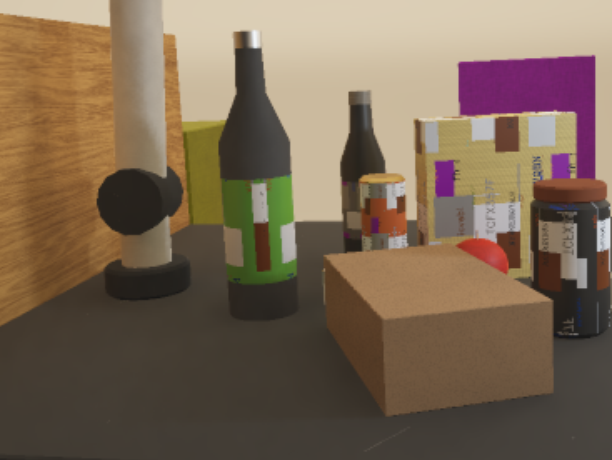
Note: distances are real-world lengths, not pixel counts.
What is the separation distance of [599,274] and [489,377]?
18.4 centimetres

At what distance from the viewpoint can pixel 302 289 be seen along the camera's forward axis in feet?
3.063

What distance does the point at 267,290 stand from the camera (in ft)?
2.672

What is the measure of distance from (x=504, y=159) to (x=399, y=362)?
408mm

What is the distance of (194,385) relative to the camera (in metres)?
0.657

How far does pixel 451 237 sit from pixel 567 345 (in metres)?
0.243

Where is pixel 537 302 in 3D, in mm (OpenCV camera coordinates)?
(175, 55, 579)

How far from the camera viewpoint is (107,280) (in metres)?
0.941

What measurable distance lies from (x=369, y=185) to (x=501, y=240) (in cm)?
17.7

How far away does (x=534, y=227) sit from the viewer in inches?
28.06

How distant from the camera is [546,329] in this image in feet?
1.918

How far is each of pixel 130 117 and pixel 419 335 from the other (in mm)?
488

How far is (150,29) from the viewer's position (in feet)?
2.920

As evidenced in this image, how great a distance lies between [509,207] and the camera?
907 millimetres

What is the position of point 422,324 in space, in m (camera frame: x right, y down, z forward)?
(0.086, 0.069, 0.566)

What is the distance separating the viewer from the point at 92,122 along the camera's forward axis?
1067mm

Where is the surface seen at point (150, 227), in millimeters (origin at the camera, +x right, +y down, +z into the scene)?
(-181, -3, 913)
